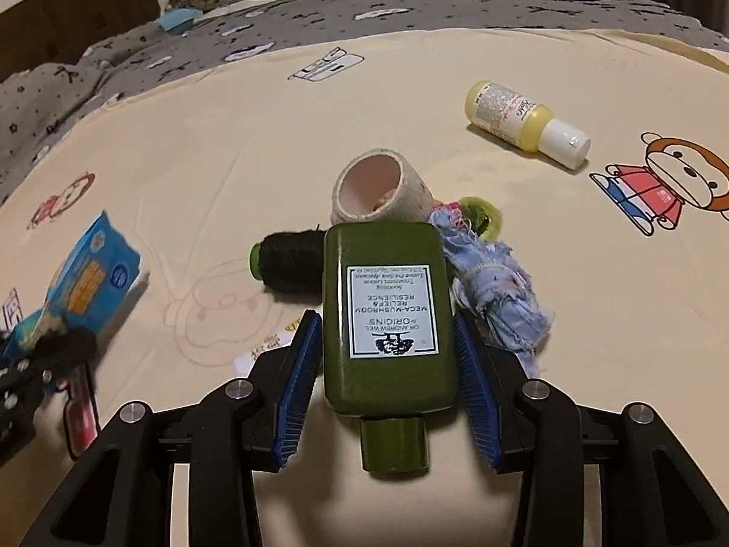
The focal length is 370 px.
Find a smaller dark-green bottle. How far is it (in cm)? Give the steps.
Location: (389, 338)
Edge pixels: (324, 348), (452, 346)
Span in the image = √((452 - 324)² + (348 - 346)²) = 128 px
Physical span ≈ 3.8 cm
Depth = focal length · physical span / span in the image = 370 · 3.8 / 128 = 11.0 cm
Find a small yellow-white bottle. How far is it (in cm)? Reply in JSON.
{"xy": [528, 124], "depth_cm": 19.5}
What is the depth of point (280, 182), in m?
0.228
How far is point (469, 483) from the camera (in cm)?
9.4
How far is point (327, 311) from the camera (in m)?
0.111
